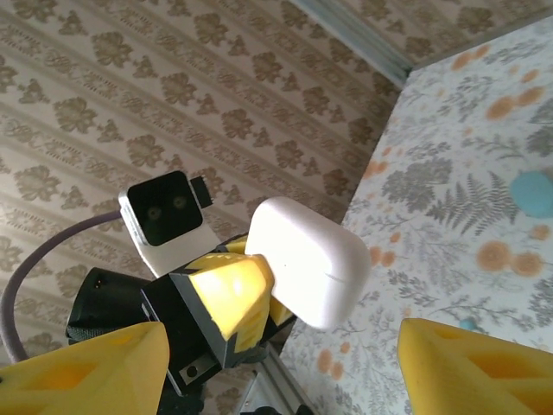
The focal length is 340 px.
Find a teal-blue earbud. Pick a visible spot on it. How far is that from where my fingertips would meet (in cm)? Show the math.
Where the fingertips would meet: at (283, 335), depth ~ 9.3 cm
Teal-blue earbud: at (531, 191), depth ~ 37.8 cm
Ahead = object depth - fingertip depth = 37.8 - 9.3 = 28.5 cm
Right of the fingertips ~ 28.5 cm
Down from the fingertips ~ -5.3 cm
Total distance = sqrt(ahead**2 + right**2 + down**2) = sqrt(28.5**2 + 28.5**2 + (-5.3)**2) = 40.7 cm
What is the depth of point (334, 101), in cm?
79.9
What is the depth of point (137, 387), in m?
0.076
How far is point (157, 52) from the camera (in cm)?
65.6
